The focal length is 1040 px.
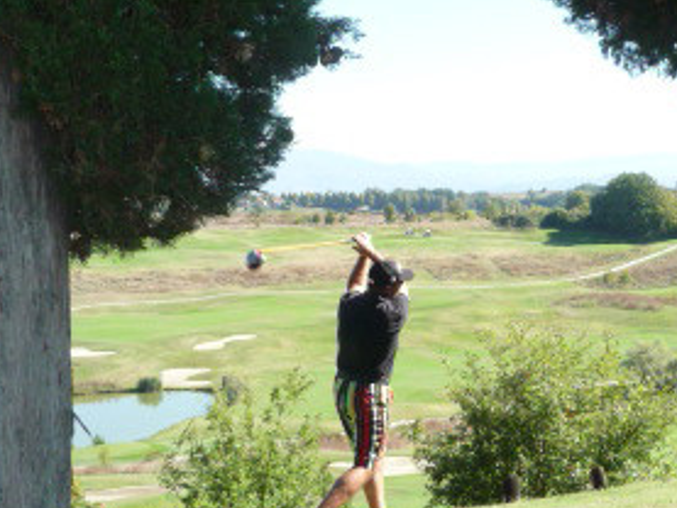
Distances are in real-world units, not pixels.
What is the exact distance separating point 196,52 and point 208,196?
612mm

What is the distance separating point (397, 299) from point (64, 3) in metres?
4.93

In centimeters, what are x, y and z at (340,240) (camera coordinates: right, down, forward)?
(3, -10, 779)

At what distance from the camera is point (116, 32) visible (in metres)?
3.94

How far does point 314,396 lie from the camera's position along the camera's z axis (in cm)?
5382

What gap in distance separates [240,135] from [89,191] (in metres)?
0.61

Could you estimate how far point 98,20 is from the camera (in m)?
3.94

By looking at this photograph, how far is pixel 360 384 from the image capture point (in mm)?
8534

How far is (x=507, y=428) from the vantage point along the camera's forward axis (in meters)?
14.8

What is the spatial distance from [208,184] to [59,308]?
2.43 feet

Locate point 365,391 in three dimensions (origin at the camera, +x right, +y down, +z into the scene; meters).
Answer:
(0.23, 1.10, 8.49)

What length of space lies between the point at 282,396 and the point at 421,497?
11.2m

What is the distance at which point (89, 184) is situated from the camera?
418 centimetres

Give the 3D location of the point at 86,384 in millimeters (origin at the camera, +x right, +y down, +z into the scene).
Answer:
(-12553, 6612, 56471)

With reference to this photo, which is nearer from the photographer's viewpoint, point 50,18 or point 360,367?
point 50,18

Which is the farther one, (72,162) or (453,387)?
(453,387)

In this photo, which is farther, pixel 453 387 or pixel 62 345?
pixel 453 387

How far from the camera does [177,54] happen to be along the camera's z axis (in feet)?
13.2

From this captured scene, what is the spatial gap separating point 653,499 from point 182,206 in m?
7.23

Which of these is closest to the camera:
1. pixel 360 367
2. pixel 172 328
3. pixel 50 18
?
pixel 50 18

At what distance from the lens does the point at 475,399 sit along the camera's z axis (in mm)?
14956

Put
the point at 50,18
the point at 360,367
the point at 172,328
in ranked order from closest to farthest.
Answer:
the point at 50,18 < the point at 360,367 < the point at 172,328

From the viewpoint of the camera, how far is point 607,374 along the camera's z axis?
638 inches
